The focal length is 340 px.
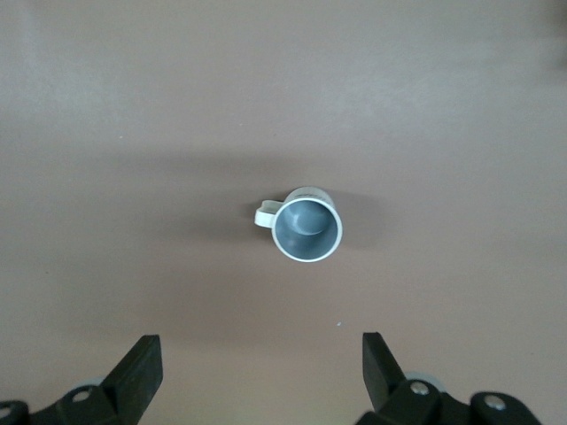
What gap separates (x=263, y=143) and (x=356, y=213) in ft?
0.56

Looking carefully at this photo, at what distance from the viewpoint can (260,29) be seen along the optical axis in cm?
45.5

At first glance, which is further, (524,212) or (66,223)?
(66,223)

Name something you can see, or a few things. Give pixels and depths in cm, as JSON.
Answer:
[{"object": "cup", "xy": [306, 228], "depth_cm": 49.8}]

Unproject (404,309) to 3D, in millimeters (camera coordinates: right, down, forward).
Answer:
(186, 150, 537)

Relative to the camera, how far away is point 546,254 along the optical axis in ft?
1.61

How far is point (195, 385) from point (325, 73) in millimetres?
566

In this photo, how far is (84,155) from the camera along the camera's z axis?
525 mm

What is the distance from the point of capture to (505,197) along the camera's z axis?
0.48 metres

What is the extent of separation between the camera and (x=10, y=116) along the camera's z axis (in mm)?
521

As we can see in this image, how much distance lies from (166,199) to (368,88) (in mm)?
337

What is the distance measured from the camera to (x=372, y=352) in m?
0.13

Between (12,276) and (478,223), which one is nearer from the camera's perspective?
(478,223)

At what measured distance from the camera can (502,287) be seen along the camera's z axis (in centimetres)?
51.1

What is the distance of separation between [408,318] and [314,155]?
0.974 ft

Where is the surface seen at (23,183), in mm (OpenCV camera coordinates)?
(-423, -49, 548)

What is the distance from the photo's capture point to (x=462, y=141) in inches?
18.28

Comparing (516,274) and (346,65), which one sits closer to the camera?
(346,65)
